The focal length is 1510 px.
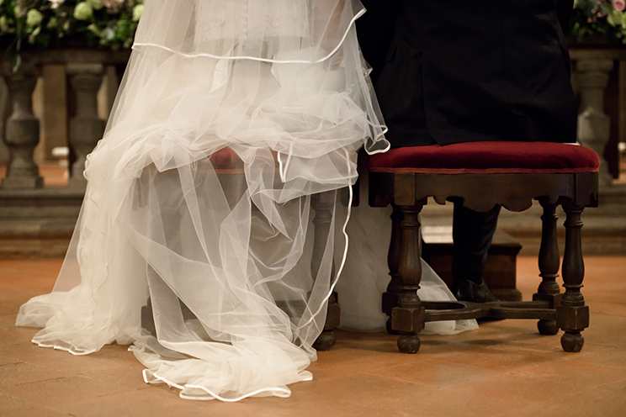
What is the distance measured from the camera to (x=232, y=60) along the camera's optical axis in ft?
16.3

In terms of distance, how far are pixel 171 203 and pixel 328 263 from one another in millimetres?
522

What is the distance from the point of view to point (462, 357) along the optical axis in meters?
4.72

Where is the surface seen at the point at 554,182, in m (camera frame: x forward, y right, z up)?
(4.70, 0.75, 0.08)

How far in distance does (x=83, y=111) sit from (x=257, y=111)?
5.18 meters

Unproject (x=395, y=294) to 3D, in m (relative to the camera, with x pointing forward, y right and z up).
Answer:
(5.36, 0.29, -0.30)

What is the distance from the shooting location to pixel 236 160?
4.61m

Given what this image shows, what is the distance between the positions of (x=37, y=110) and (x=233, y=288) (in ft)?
65.3

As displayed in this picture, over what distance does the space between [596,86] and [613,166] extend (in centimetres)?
70

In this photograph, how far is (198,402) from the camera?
379 centimetres

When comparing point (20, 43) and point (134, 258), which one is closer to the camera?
point (134, 258)

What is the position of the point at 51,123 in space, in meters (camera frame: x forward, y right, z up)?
(23.33, -4.02, 1.32)

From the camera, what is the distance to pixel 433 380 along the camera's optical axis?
4.18m

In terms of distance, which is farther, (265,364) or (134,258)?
(134,258)

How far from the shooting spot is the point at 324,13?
4.93 meters

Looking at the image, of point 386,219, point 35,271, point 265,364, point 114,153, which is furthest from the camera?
point 35,271

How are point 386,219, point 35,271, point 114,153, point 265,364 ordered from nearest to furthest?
point 265,364
point 114,153
point 386,219
point 35,271

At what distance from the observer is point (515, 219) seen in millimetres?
9594

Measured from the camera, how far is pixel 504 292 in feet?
20.4

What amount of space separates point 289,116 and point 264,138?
18cm

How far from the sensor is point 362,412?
11.8 ft

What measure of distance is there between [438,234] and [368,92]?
6.58 ft
